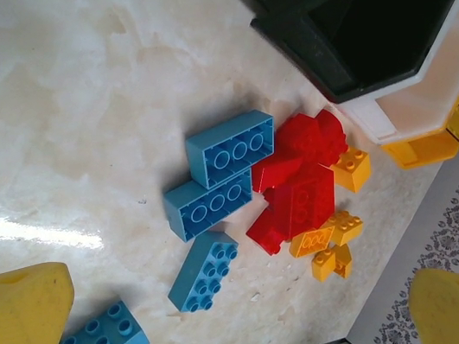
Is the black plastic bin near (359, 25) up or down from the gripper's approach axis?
up
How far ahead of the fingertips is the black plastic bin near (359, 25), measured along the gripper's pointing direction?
22.6 centimetres
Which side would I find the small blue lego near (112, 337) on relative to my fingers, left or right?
left
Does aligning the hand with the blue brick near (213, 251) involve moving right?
no
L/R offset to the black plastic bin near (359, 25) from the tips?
9.5 centimetres to the right
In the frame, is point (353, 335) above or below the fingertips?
below
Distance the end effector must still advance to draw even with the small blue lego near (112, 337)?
7.7 centimetres
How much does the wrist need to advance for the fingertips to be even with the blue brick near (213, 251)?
13.6 centimetres
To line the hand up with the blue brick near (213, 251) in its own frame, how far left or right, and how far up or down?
2.2 centimetres to the left, 10.8 centimetres down
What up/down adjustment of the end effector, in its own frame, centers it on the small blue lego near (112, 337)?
13.0 centimetres down
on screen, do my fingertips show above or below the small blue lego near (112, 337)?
above
